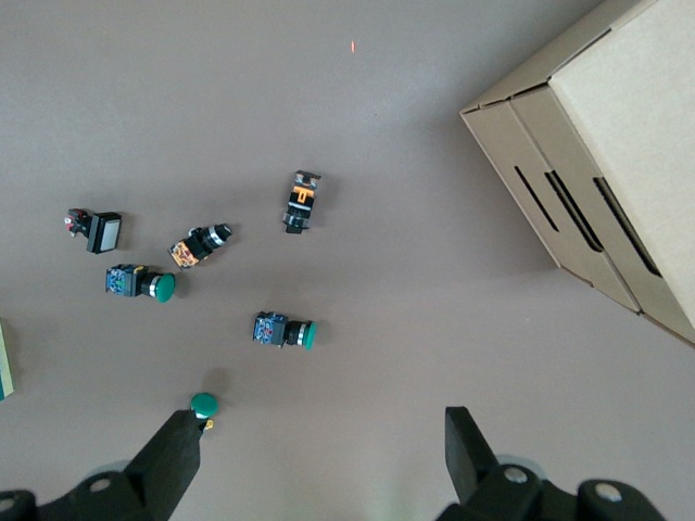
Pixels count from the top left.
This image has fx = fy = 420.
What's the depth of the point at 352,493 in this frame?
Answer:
65.1 cm
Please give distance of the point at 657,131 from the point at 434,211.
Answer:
28.4 cm
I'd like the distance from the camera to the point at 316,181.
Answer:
50.1 cm
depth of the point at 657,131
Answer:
26.5 cm
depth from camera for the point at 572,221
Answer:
38.7 cm
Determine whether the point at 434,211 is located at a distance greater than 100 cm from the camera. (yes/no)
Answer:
no
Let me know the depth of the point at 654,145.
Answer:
26.7 cm
